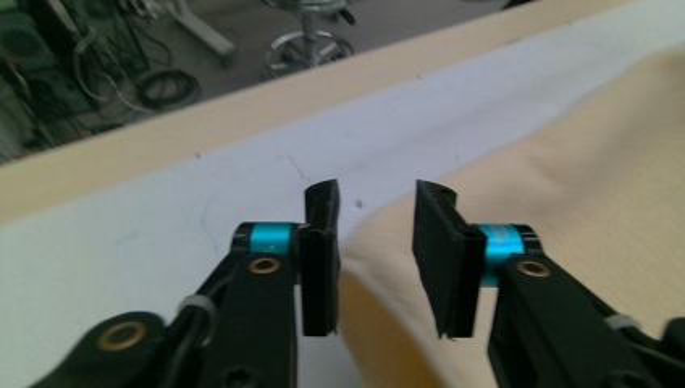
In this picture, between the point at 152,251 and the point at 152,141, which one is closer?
the point at 152,251

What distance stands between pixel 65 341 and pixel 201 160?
0.426 feet

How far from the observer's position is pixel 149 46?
4.783 ft

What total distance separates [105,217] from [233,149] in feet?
0.303

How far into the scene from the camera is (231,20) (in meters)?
1.578

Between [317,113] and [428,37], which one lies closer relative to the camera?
[317,113]

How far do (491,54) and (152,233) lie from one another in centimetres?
32.8

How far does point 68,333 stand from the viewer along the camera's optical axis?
17.9 centimetres

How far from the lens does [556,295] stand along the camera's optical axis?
0.062 meters

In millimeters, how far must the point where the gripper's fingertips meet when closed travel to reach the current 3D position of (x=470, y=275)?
43

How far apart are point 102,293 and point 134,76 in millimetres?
1409

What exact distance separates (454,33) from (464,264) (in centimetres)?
35.0

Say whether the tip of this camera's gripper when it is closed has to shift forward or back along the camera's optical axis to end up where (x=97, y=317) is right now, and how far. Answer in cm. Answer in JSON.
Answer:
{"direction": "forward", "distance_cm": 7.0}

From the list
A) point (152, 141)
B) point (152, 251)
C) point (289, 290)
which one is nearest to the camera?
point (289, 290)

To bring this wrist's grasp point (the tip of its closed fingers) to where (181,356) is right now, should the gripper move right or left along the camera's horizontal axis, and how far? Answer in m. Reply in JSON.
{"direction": "left", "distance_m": 0.035}

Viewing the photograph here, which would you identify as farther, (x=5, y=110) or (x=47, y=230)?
(x=5, y=110)

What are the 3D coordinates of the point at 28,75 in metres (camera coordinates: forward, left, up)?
(1.079, 0.974, 0.368)

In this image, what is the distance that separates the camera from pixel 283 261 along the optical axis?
0.234ft

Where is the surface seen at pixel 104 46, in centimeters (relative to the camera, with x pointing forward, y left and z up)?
(120.9, 83.0, 51.5)

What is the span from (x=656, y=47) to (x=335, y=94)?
0.326 meters

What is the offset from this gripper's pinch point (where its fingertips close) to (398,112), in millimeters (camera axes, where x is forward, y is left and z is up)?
(170, -35, 74)

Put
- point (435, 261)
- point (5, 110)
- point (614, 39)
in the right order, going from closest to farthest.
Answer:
point (435, 261) → point (614, 39) → point (5, 110)

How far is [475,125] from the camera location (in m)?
0.276

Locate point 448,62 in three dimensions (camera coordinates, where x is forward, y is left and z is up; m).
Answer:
(0.329, -0.099, 0.124)

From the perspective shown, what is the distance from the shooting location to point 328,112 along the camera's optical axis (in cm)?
28.3

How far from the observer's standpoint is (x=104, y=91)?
1.269 metres

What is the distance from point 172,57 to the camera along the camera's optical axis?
1405 millimetres
